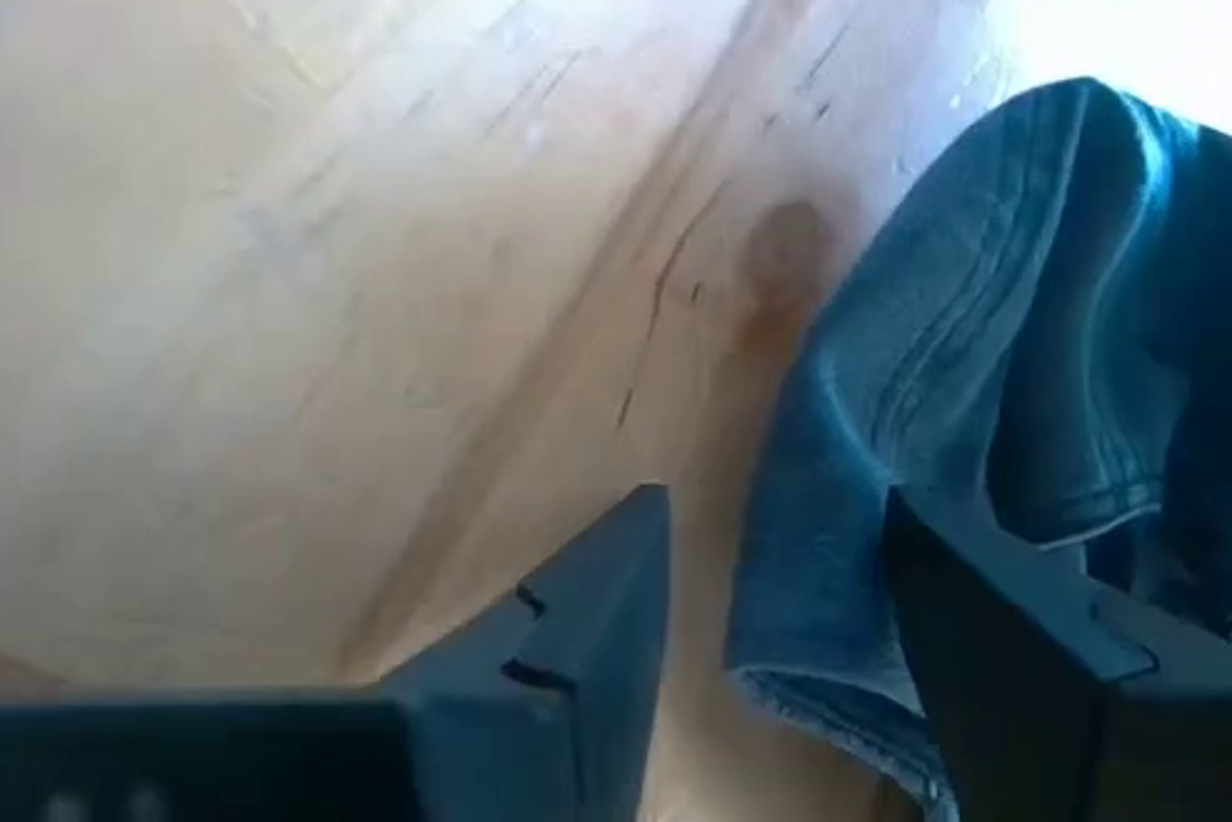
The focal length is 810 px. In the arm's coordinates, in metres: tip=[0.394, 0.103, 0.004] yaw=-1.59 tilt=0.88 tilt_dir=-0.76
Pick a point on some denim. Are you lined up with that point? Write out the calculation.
Denim: at (1153, 341)
Where the gripper would land if it went straight down: (790, 517)
Offset right in the image ~ 0.060 m
Offset up in the image ~ 0.031 m
Image right, in the arm's axes = (cos(yaw), sin(yaw)) = (cos(-1.59), sin(-1.59)) = (-0.019, -1.000)
Image up, in the arm's axes = (-sin(yaw), cos(yaw)) = (1.000, -0.019)
Move = offset right * image right + offset up * image up = 0.060 * (-0.019, -1.000) + 0.031 * (1.000, -0.019) = (0.030, -0.061) m
Target = tip + move = (0.394, 0.103) + (0.030, -0.061) = (0.424, 0.042) m
Distance to move = sqrt(0.030**2 + (-0.061)**2) = 0.068 m
Lined up (within 0.02 m)? 0.068 >= 0.02, so no
